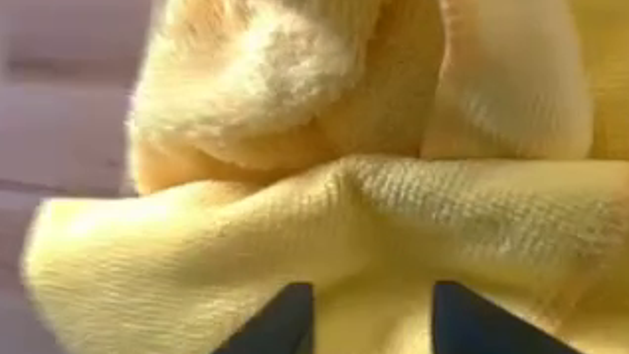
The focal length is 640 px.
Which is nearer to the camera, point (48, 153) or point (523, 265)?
point (523, 265)

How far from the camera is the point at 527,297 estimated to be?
0.130 m

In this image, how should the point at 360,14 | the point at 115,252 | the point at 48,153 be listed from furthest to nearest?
the point at 48,153, the point at 115,252, the point at 360,14

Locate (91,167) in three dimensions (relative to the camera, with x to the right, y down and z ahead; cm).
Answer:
(-9.4, -0.4, 27.2)

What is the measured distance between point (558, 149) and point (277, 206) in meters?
0.058

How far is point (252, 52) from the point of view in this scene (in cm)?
13.6

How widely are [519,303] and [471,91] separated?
45mm

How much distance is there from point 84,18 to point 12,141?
61 millimetres

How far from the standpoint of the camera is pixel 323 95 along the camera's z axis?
13.1 cm

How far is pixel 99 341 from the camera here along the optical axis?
0.149 metres

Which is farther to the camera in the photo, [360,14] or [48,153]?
[48,153]

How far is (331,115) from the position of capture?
135 millimetres

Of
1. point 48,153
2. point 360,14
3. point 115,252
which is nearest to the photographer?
point 360,14

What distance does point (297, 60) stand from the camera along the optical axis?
12.9cm

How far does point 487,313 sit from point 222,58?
84 millimetres

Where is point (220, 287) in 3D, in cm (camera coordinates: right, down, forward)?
(-2.0, 2.4, 13.9)

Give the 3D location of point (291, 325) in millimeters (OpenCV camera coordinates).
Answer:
(-3, 20, 86)

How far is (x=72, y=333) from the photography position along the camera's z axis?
15.2cm

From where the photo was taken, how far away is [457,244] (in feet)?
0.424

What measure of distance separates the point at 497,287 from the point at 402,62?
5.0 cm

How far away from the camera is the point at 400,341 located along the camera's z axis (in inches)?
5.33

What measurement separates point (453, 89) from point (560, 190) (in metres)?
0.028

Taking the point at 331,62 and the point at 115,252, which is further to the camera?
the point at 115,252
